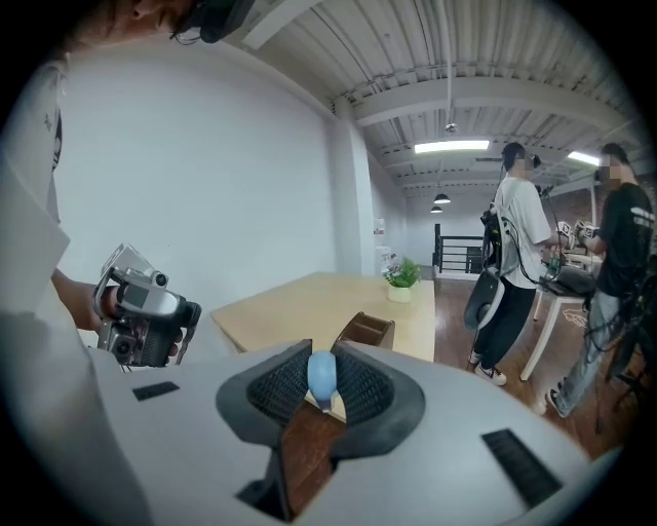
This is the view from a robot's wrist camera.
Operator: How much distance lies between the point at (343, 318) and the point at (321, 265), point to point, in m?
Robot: The distance separating the point at (343, 318) and the point at (321, 265) is roughly 1.009 m.
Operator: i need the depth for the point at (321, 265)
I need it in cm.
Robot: The point at (321, 265) lies at roughly 159.0 cm from the camera.
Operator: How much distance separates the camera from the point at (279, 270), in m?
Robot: The point at (279, 270) has a depth from the camera of 1.145 m.
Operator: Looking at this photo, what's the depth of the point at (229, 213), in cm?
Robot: From the lens, the point at (229, 213) is about 80.1 cm away.
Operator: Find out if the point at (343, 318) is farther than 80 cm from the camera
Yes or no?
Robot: No.
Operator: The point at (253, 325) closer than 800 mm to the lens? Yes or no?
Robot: Yes.
